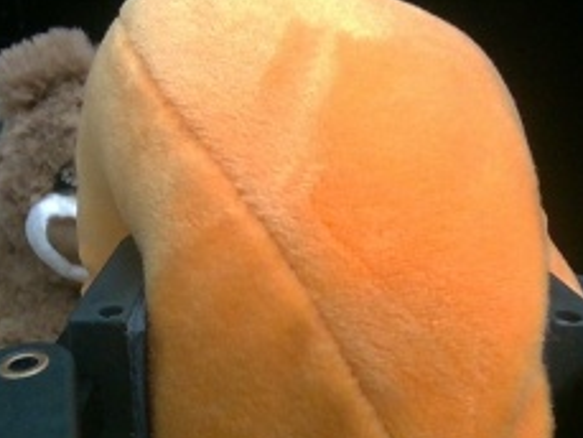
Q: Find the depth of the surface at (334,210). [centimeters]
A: I'd say 6.9 cm.
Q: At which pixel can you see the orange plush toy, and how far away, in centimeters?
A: (334,261), 6.7 cm
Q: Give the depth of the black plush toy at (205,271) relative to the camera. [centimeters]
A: This image doesn't seem to have a black plush toy in it.
